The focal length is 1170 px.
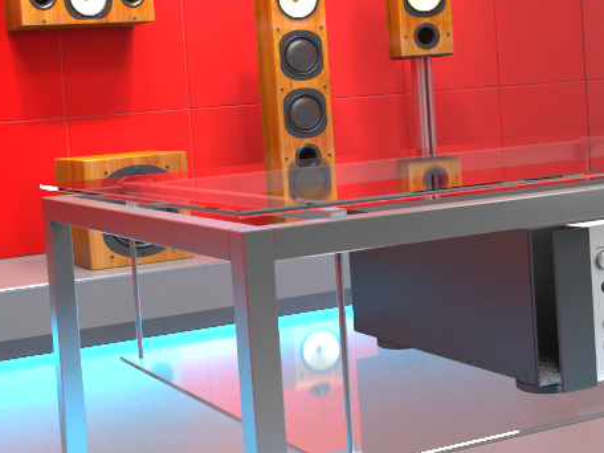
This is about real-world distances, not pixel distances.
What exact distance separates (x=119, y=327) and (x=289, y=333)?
252 cm

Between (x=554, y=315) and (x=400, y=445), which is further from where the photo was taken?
(x=554, y=315)

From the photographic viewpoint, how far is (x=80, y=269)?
12.7 feet

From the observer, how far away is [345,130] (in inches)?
194

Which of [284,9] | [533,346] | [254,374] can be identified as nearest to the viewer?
[254,374]

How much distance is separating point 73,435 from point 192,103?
3.33 metres

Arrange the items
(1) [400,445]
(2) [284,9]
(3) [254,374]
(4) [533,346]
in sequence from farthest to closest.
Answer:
(2) [284,9] > (4) [533,346] > (1) [400,445] > (3) [254,374]

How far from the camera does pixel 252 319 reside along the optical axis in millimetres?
864

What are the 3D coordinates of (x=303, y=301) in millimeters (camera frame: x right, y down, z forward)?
(6, 265, 4215)

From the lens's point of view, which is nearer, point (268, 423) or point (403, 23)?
point (268, 423)

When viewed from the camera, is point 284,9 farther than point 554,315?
Yes

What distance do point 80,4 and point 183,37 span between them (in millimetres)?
537

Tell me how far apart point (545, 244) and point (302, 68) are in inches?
126

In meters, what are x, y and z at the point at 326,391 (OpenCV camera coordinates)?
(0.02, 0.16, 1.17)

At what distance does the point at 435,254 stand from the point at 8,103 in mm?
3324

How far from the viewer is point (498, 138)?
5291mm

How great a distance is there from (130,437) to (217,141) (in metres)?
2.06

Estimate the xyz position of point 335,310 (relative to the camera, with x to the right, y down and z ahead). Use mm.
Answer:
(119, 298, 4215)

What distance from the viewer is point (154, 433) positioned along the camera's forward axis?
280 cm

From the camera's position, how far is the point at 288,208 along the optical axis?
872 millimetres

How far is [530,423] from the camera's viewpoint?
3.34 ft

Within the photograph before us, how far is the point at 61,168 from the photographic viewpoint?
4013 mm

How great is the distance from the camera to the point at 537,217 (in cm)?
98
